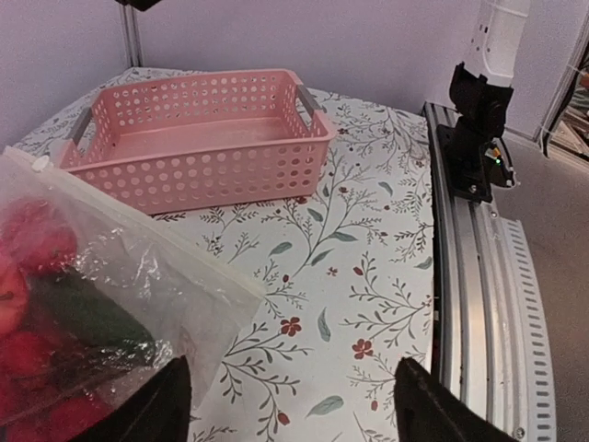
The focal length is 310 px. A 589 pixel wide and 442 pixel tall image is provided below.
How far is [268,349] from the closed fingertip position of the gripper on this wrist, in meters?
0.153

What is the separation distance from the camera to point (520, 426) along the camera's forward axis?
180 mm

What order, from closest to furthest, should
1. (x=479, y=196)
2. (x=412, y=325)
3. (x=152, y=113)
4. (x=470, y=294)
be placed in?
(x=412, y=325) → (x=470, y=294) → (x=479, y=196) → (x=152, y=113)

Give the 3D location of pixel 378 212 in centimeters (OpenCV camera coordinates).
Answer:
(10.1, -0.5, 35.5)

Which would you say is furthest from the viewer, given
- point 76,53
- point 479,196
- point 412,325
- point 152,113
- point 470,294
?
point 76,53

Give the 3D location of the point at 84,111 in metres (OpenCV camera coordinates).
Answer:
(-0.265, -0.134, 0.326)

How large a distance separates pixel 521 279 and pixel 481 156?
7.90 inches

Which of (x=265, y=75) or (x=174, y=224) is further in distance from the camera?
(x=265, y=75)

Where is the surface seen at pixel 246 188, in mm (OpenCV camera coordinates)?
(-48, -30, 326)

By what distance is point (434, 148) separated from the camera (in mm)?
471

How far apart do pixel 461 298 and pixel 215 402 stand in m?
0.249

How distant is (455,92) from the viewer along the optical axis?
38.2 centimetres

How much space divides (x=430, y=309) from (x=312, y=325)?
11.4 cm

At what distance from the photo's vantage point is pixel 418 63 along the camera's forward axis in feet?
1.812

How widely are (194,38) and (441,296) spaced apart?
0.726 meters

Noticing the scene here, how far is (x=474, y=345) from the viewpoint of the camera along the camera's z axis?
240 millimetres

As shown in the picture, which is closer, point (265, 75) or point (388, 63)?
point (265, 75)

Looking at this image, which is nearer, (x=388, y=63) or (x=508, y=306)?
(x=508, y=306)

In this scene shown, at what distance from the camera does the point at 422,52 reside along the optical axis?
535 millimetres

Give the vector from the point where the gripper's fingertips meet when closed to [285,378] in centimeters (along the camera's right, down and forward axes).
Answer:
(-0.5, 7.2, 12.6)

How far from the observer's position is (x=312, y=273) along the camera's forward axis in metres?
0.290

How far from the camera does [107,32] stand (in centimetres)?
57.5

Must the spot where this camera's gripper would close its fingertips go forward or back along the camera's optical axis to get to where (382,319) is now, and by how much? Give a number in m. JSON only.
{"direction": "forward", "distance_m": 0.166}

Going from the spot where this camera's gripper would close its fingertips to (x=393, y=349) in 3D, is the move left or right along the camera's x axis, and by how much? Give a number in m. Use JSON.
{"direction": "right", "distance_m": 0.086}

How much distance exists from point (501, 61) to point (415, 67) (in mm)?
283

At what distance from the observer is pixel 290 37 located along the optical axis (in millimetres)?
591

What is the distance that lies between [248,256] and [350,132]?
11.12 inches
